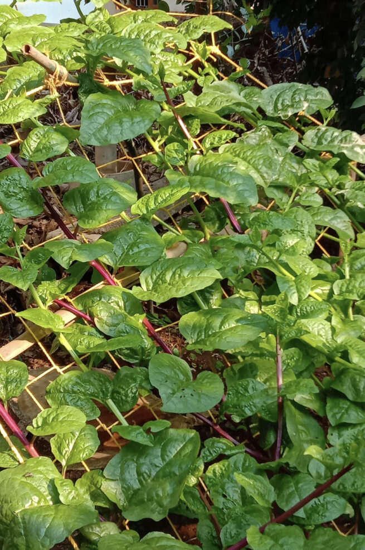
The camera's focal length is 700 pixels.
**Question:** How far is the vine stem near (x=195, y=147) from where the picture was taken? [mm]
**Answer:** Maybe 1155 mm.

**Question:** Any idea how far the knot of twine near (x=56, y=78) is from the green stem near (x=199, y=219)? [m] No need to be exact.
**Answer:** My estimate is 0.31 m.

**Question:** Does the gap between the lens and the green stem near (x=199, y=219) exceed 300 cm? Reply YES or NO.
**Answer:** NO.

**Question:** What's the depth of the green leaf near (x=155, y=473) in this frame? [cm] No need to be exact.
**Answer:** That's 86 cm.

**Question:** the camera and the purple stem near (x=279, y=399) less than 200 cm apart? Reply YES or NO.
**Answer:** YES.

